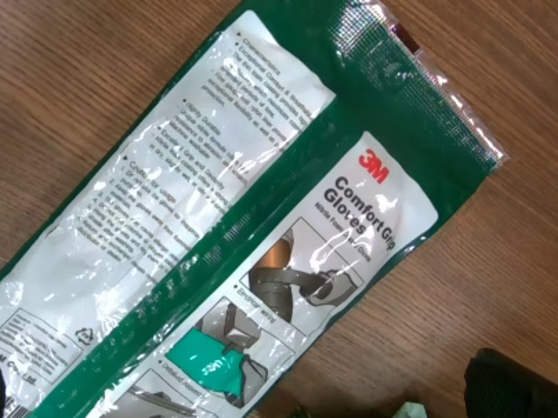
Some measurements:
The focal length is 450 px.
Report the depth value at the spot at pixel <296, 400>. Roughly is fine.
about 237 millimetres
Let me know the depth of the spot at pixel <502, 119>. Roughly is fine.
about 232 millimetres
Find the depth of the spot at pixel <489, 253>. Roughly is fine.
about 246 millimetres
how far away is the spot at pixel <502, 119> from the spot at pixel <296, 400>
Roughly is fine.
about 177 millimetres
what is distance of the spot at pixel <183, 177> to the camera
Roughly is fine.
about 185 millimetres
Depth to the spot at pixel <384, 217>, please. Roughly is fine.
about 208 millimetres
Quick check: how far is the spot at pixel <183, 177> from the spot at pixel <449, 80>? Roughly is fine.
about 135 millimetres
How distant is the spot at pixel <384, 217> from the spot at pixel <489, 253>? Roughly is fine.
about 76 millimetres
